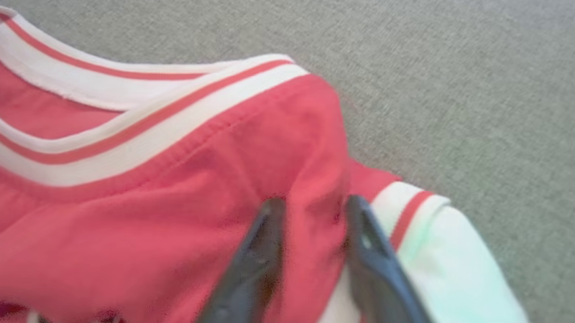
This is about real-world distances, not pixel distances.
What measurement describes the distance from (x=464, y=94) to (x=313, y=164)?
0.079 meters

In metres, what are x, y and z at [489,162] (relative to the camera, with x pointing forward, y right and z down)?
(0.123, 0.072, 0.000)

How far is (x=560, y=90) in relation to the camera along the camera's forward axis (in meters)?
0.136

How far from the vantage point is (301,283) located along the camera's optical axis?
0.083 m

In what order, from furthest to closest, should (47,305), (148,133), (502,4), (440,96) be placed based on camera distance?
(502,4) → (440,96) → (148,133) → (47,305)

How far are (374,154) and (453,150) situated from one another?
0.029 metres

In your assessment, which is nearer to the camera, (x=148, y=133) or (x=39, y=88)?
(x=148, y=133)

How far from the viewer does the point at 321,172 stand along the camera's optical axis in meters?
0.096

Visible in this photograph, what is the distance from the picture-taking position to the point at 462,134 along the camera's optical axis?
0.129m

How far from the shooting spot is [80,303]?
3.24 inches

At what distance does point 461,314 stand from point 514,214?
0.050 metres

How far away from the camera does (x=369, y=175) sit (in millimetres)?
106

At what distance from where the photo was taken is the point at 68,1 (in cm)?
17.9

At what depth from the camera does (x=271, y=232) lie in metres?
0.086

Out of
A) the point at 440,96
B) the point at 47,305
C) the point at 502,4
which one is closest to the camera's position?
the point at 47,305

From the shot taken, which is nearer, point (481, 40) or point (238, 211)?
point (238, 211)

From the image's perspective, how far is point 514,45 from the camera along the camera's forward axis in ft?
0.487

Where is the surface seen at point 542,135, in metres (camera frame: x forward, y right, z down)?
(0.126, 0.095, -0.010)

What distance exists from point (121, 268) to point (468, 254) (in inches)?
3.47

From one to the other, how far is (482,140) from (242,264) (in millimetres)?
101

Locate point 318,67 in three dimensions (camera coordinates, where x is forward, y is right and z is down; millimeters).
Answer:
(147, 13, -38)

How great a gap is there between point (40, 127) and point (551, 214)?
0.182 m

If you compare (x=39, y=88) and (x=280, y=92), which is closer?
(x=280, y=92)
